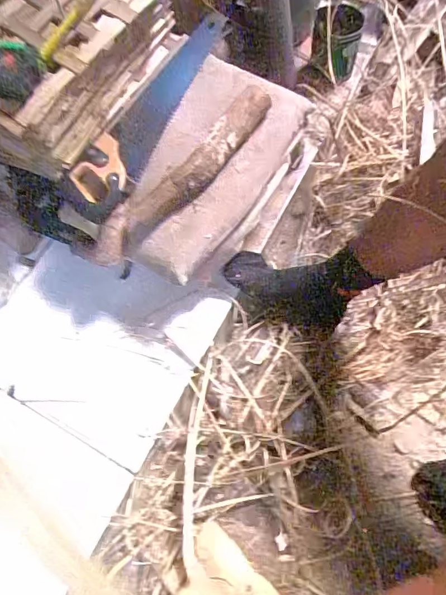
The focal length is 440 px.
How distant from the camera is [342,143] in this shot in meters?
0.859

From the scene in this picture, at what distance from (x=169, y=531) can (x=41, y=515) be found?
0.208 meters

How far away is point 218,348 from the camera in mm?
796

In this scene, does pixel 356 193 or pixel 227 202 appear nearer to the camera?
pixel 227 202

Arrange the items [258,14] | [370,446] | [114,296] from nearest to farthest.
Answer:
[370,446] < [114,296] < [258,14]

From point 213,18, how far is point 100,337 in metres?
0.642

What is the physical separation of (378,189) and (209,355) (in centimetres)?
43.3

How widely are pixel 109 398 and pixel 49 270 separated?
11.29 inches

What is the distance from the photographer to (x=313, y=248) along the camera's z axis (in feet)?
2.856

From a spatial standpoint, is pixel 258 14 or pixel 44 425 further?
pixel 258 14

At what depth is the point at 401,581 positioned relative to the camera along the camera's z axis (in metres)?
0.653

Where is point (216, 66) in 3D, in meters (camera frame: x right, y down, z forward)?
(-0.012, -0.413, 0.793)

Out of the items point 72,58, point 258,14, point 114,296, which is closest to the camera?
point 72,58

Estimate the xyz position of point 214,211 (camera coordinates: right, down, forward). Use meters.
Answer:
(-0.014, -0.138, 0.715)

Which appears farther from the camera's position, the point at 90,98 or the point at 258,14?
the point at 258,14

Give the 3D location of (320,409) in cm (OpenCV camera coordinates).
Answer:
(16.8, 19.2, 76.3)

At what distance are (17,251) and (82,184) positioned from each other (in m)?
0.243

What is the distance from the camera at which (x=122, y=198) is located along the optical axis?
2.377 ft

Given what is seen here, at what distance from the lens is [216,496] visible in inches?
28.36

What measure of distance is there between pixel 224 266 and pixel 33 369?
1.262 ft

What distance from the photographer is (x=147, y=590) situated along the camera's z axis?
679mm

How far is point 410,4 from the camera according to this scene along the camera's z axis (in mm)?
934

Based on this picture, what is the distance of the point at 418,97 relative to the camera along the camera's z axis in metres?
0.925
